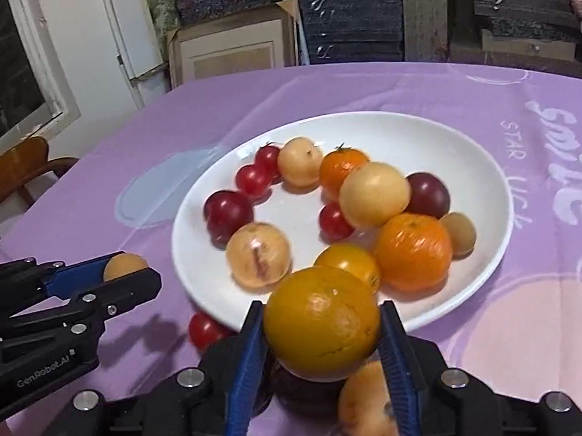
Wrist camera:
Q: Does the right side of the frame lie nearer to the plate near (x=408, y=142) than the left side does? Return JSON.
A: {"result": "yes"}
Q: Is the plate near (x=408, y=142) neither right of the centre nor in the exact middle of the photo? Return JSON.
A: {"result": "no"}
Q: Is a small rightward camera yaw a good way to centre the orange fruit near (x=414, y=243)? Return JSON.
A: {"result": "yes"}
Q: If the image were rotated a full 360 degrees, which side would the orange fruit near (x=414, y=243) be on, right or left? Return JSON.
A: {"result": "right"}
